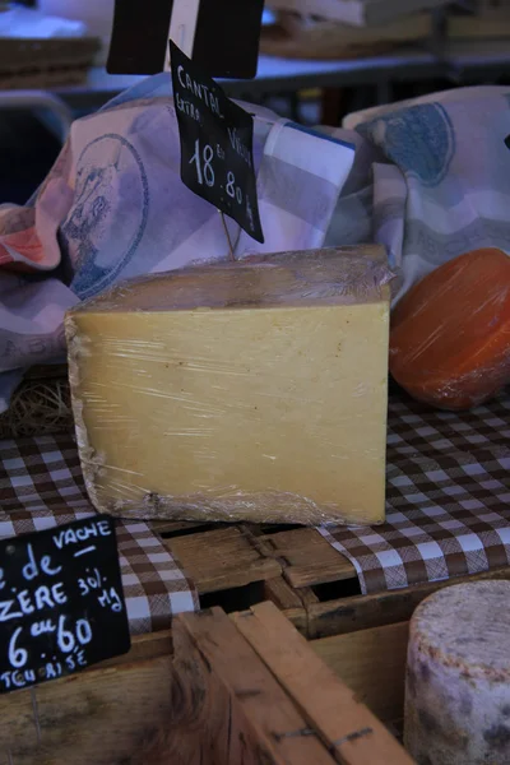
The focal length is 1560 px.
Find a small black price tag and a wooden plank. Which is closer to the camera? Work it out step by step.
Small black price tag: pixel (216, 145), depth ~ 108.2 cm
Wooden plank: pixel (240, 698), depth ~ 82.6 cm
Comparison: 82.6 < 108.2
Answer: wooden plank
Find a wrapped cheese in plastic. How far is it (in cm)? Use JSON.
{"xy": [237, 389], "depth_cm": 99.1}
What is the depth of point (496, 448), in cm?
113.9
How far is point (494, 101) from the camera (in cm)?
134.9
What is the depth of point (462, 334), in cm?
115.5
